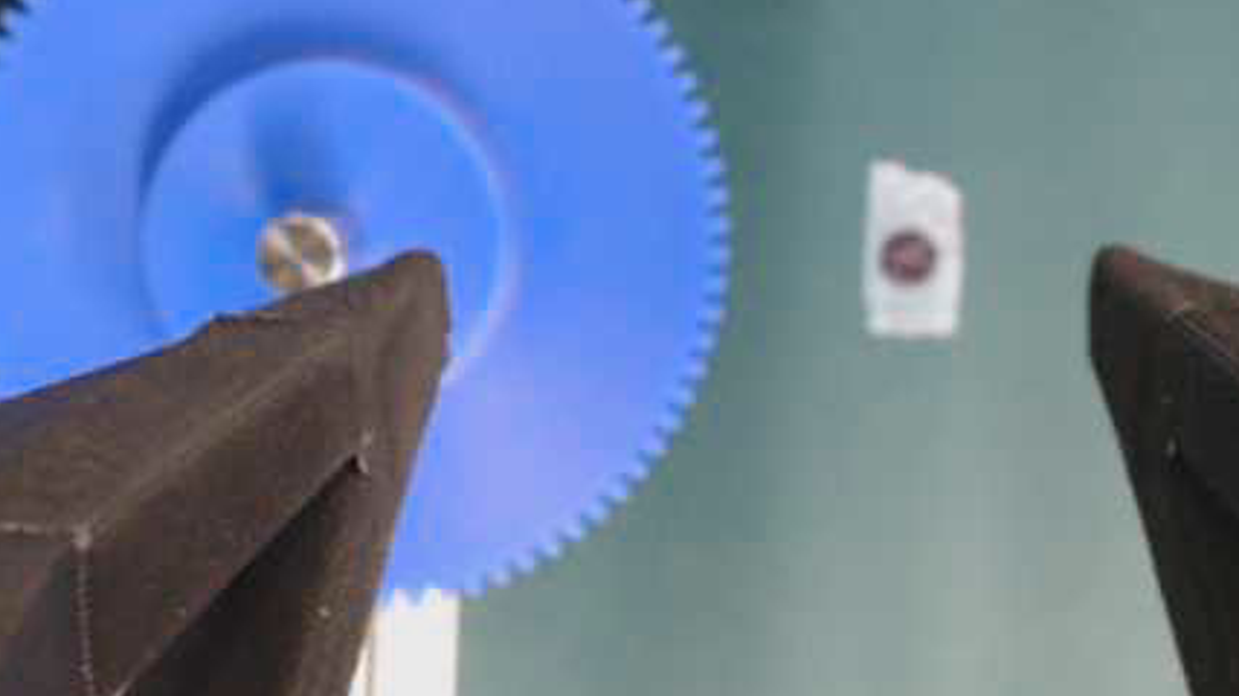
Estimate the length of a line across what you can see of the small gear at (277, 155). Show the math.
Physical size ≈ 11.5 cm
Endpoints: (7, 24), (707, 364)
Apparent size = sqrt((707 - 7)^2 + (364 - 24)^2) = 778 px
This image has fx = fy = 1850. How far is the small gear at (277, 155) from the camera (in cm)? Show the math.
Depth = focal length * physical size / apparent size = 1850 * 11.5 / 778 = 27.3 cm
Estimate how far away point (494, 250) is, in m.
0.27
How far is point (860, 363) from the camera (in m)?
0.34
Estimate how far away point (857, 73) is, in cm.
33.1
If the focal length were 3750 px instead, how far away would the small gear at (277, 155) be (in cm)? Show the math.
Depth = focal length * physical size / apparent size = 3750 * 11.5 / 778 = 55.4 cm
